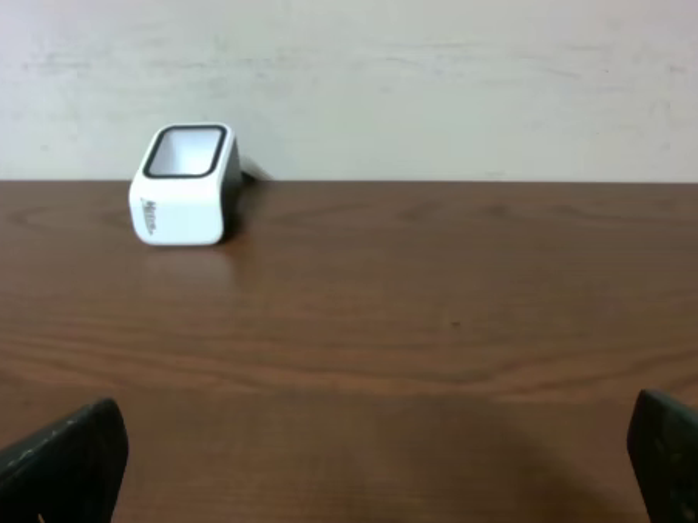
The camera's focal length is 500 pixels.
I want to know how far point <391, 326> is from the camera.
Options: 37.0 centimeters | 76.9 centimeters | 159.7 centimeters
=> 37.0 centimeters
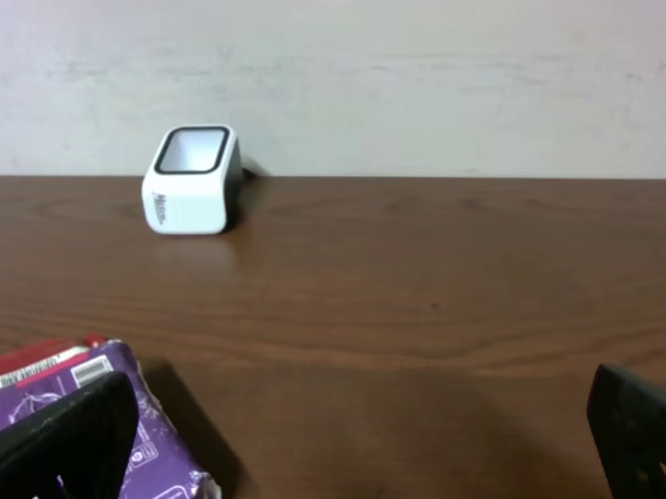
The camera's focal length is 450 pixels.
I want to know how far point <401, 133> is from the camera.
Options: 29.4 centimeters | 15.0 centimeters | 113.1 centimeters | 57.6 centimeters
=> 57.6 centimeters
